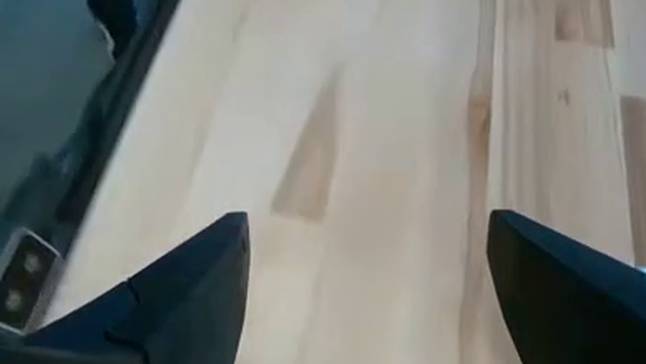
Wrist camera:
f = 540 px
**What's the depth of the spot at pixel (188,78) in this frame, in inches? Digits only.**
13.9

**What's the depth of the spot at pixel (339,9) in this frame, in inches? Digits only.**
15.2

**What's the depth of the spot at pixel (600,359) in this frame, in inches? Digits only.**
2.9

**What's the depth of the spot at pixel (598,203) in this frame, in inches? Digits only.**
12.9

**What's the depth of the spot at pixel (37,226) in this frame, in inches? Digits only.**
10.9

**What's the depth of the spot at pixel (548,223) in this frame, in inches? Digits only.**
12.6

